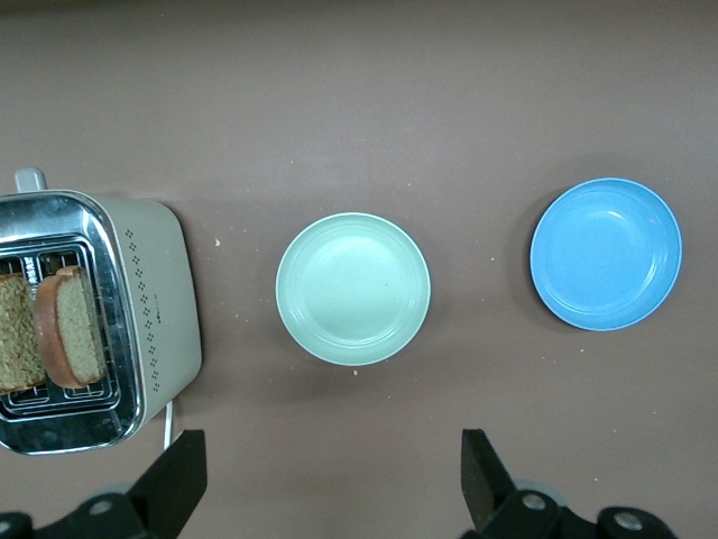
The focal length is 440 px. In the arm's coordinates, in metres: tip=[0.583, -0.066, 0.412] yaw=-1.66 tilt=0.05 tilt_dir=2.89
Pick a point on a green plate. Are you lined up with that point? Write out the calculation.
Green plate: at (352, 275)
Spot straight below the gripper: (357, 279)
Error right in the image ≈ -0.006 m
Error up in the image ≈ 0.004 m
Image right, in the arm's axes = (cos(yaw), sin(yaw)) = (cos(-1.66), sin(-1.66)) = (-0.089, -0.996)
Image up, in the arm's axes = (-sin(yaw), cos(yaw)) = (0.996, -0.089)
Move = error right × image right + error up × image up = -0.006 × (-0.089, -0.996) + 0.004 × (0.996, -0.089) = (0.005, 0.006) m
New position = tip + move = (0.583, -0.066) + (0.005, 0.006) = (0.588, -0.060) m
Length of the move = √(0.005² + 0.006²) = 0.008 m
Lined up (within 0.02 m)? 0.008 < 0.02, so yes
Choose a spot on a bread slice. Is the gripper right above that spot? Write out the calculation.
Bread slice: at (65, 319)
Spot straight below the gripper: (357, 279)
Error right in the image ≈ -0.246 m
Error up in the image ≈ 0.000 m
Image right, in the arm's axes = (cos(yaw), sin(yaw)) = (cos(-1.66), sin(-1.66)) = (-0.089, -0.996)
Image up, in the arm's axes = (-sin(yaw), cos(yaw)) = (0.996, -0.089)
Move = error right × image right + error up × image up = -0.246 × (-0.089, -0.996) + 0.000 × (0.996, -0.089) = (0.022, 0.245) m
New position = tip + move = (0.583, -0.066) + (0.022, 0.245) = (0.605, 0.179) m
Length of the move = √(0.022² + 0.245²) = 0.246 m
Lined up (within 0.02 m)? 0.246 ≥ 0.02, so no
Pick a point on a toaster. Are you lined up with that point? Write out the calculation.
Toaster: at (126, 240)
Spot straight below the gripper: (357, 279)
Error right in the image ≈ -0.222 m
Error up in the image ≈ 0.064 m
Image right, in the arm's axes = (cos(yaw), sin(yaw)) = (cos(-1.66), sin(-1.66)) = (-0.089, -0.996)
Image up, in the arm's axes = (-sin(yaw), cos(yaw)) = (0.996, -0.089)
Move = error right × image right + error up × image up = -0.222 × (-0.089, -0.996) + 0.064 × (0.996, -0.089) = (0.084, 0.215) m
New position = tip + move = (0.583, -0.066) + (0.084, 0.215) = (0.667, 0.149) m
Length of the move = √(0.084² + 0.215²) = 0.231 m
Lined up (within 0.02 m)? 0.231 ≥ 0.02, so no
